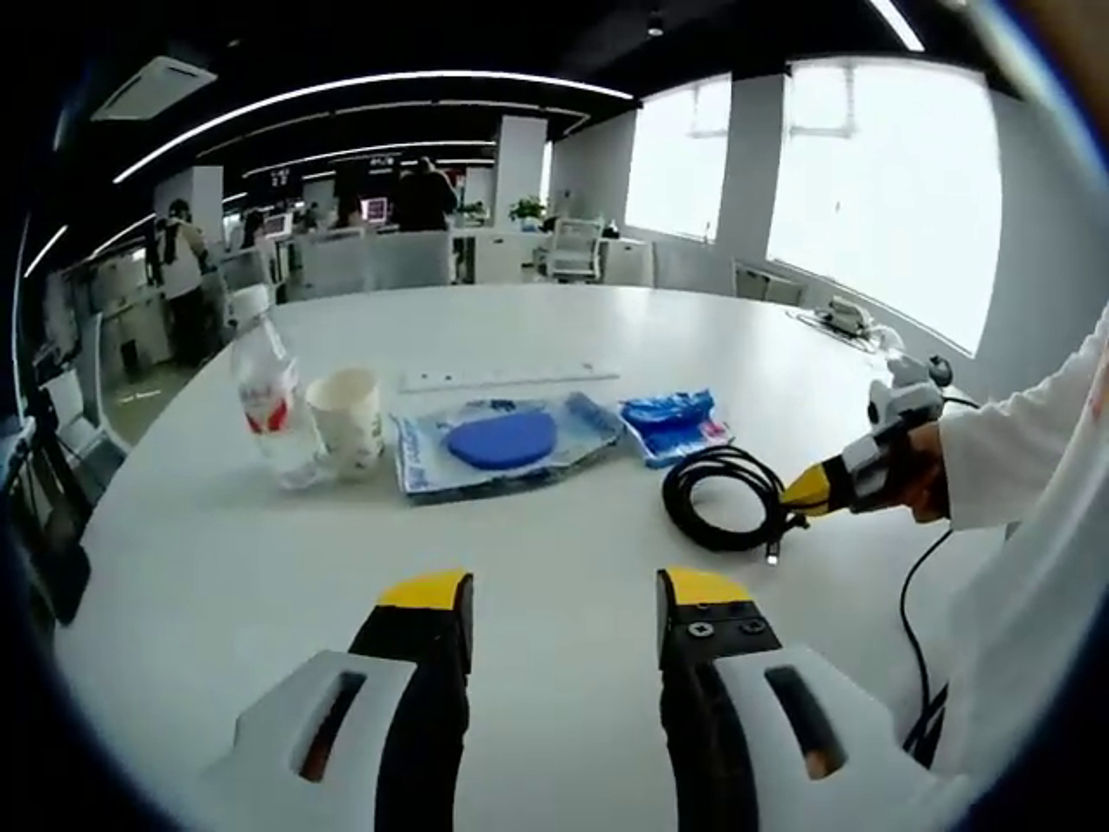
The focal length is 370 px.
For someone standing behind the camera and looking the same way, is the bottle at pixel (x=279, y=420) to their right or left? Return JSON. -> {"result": "left"}
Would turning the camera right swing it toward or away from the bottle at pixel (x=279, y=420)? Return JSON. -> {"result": "away from"}
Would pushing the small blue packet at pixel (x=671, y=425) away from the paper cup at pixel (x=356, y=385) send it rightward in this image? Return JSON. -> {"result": "yes"}
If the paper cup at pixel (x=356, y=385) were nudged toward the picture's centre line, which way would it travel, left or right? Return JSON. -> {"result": "right"}
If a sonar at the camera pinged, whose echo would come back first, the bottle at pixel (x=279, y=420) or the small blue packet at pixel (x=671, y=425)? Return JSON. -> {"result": "the bottle"}
